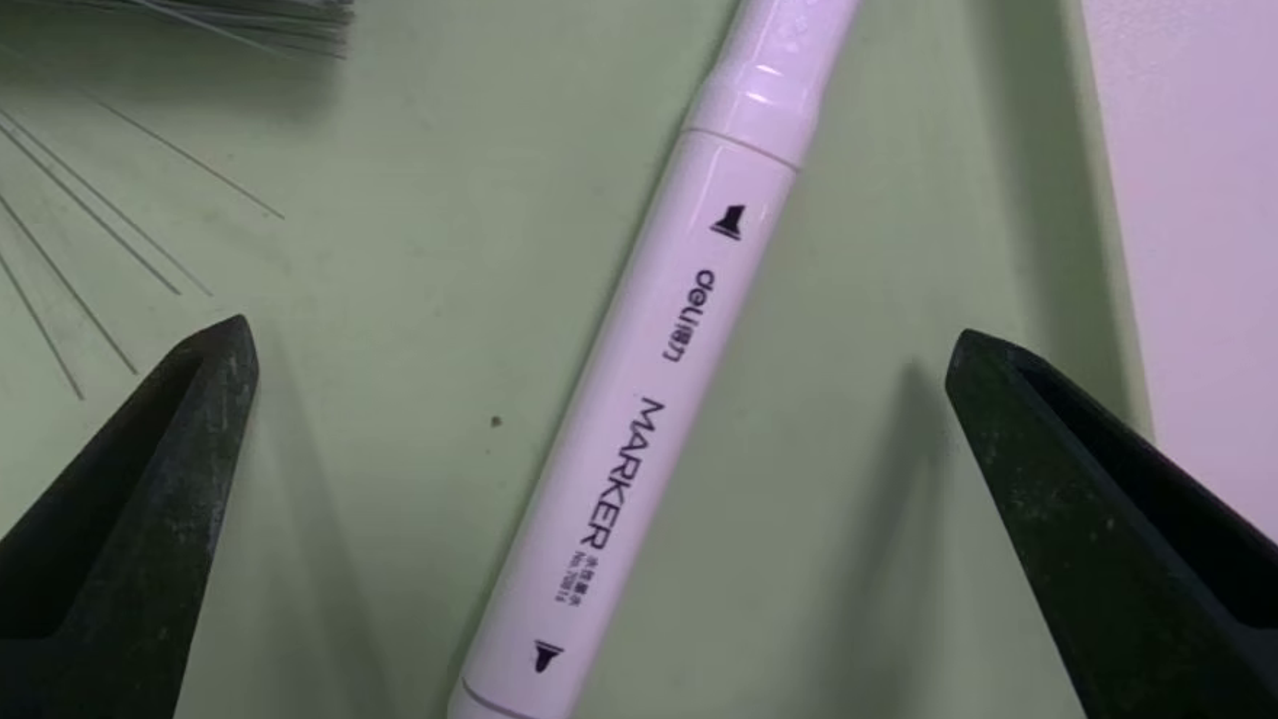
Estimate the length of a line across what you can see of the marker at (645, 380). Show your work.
Actual span ≈ 1.6 cm
Endpoints: (586, 356), (700, 404)
Span in the image = sqrt((700 - 586)^2 + (404 - 356)^2) = 124 px
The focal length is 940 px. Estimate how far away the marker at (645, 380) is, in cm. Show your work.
Distance from the camera = focal length * actual span / span in the image = 940 * 1.6 / 124 = 12.1 cm
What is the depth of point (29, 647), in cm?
7.2
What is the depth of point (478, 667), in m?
0.127
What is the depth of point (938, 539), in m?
0.140
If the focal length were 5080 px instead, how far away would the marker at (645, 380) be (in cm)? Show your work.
Distance from the camera = focal length * actual span / span in the image = 5080 * 1.6 / 124 = 65.5 cm
